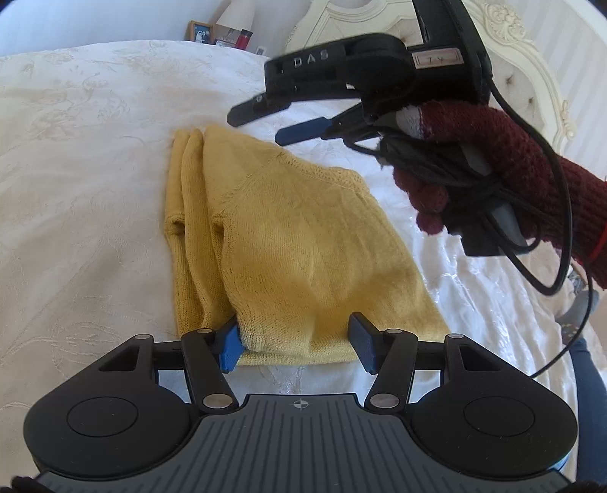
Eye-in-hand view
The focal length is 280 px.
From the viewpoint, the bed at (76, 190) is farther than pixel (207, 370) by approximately 76 mm.
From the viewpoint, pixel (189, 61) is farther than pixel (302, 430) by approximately 392 mm.
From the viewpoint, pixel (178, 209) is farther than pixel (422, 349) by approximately 89 mm.
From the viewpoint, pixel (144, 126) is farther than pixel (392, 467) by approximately 202 mm.
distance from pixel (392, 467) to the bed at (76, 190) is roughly 224 mm
